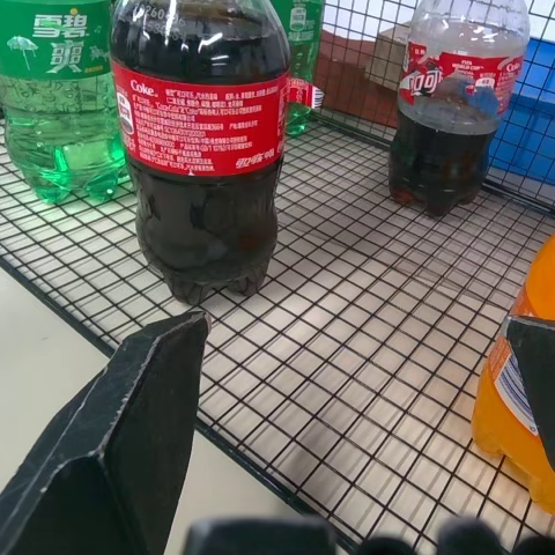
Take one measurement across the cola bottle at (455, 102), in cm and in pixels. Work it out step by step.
True span ≈ 5.9 cm
Endpoints: (399, 91), (503, 113)
Apparent span = sqrt((503 - 399)^2 + (113 - 91)^2) = 106 px
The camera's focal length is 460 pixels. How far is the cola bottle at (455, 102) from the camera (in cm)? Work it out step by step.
Distance = focal length * true span / apparent span = 460 * 5.9 / 106 = 25.6 cm
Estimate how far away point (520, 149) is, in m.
0.334
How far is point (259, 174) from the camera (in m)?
0.173
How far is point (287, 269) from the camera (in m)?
0.237
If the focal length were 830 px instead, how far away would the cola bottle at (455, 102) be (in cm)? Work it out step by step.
Distance = focal length * true span / apparent span = 830 * 5.9 / 106 = 46.2 cm
